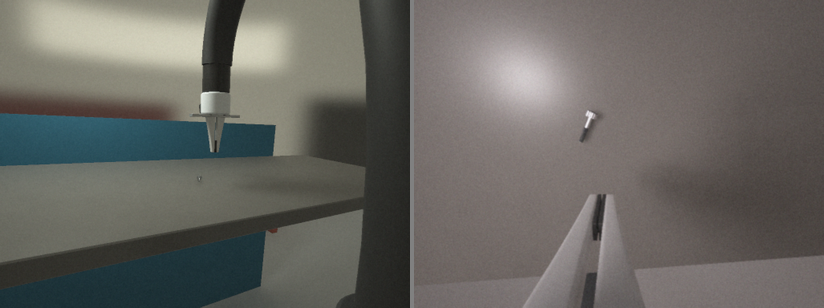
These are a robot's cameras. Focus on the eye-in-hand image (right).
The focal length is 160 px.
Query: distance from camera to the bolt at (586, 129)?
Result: Approx. 162 millimeters.
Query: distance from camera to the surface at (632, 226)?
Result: Approx. 216 millimeters.
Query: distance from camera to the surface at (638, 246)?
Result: Approx. 229 millimeters.
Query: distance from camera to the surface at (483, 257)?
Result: Approx. 226 millimeters.
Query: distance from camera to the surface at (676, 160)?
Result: Approx. 185 millimeters.
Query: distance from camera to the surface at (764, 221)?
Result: Approx. 221 millimeters.
